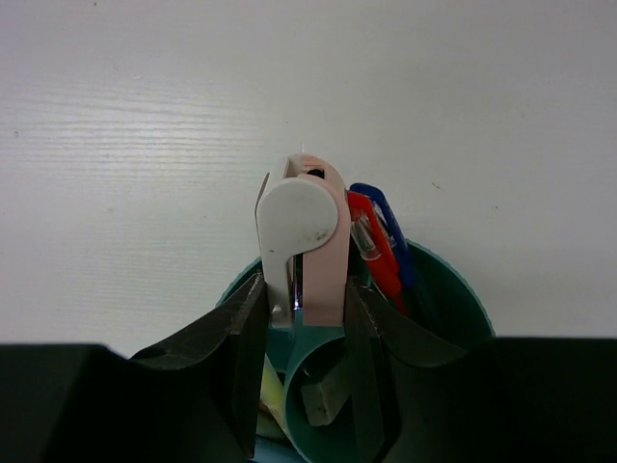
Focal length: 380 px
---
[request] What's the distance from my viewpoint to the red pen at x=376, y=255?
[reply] Approximately 15.9 centimetres.
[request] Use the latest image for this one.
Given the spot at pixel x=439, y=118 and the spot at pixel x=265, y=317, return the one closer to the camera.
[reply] The spot at pixel x=265, y=317.
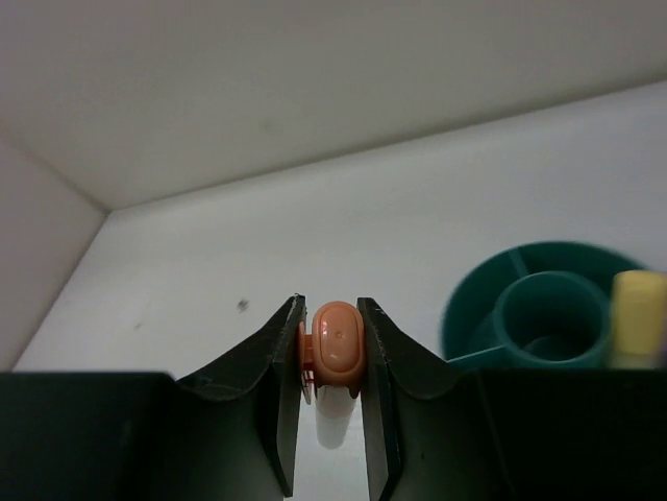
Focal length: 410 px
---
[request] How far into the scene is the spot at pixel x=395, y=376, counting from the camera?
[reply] Approximately 7.7 centimetres.
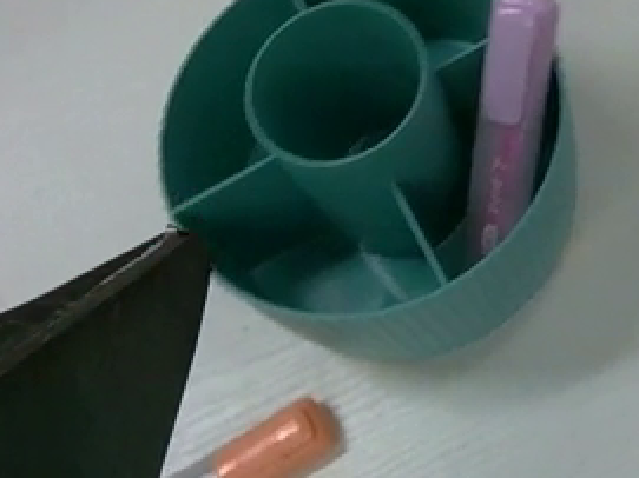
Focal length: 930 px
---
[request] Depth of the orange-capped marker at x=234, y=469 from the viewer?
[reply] Approximately 38.2 centimetres.
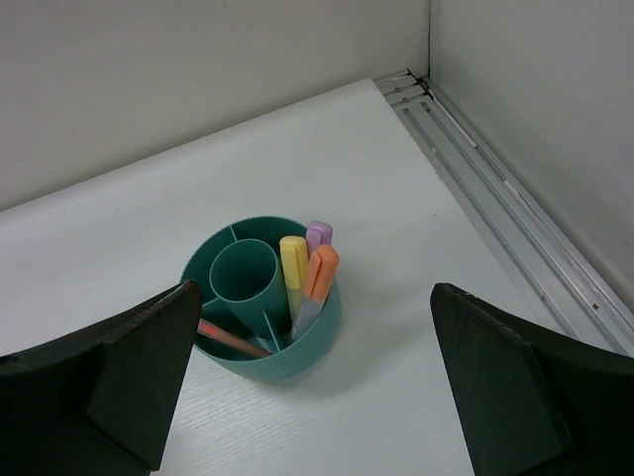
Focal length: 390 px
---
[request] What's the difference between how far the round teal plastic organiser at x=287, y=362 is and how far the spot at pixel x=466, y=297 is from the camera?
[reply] Approximately 21.2 centimetres.
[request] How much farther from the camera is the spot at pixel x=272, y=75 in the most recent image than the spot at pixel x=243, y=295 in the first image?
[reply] 47.1 centimetres.
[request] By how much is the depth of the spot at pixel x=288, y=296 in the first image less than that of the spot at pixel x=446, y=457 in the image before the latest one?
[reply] 23.4 centimetres.
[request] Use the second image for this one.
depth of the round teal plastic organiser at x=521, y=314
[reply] Approximately 28.7 centimetres.
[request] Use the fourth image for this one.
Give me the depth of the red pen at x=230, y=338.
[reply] Approximately 34.8 centimetres.
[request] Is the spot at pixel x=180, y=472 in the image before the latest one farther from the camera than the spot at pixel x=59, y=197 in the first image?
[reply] Yes.
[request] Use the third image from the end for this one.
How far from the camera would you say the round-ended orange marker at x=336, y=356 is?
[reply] Approximately 11.2 centimetres.
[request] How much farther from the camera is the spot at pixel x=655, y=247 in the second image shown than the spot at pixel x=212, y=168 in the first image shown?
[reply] 8.3 centimetres.
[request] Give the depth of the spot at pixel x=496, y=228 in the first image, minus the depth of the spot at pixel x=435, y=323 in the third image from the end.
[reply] -13.1 centimetres.
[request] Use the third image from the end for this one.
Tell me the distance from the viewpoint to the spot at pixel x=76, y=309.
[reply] Approximately 74.0 centimetres.
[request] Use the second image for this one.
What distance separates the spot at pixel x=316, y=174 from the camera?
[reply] Approximately 64.5 centimetres.
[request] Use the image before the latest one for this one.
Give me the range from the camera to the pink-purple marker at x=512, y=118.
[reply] Approximately 30.5 centimetres.
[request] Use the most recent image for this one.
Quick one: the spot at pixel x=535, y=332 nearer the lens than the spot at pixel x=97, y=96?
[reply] Yes.
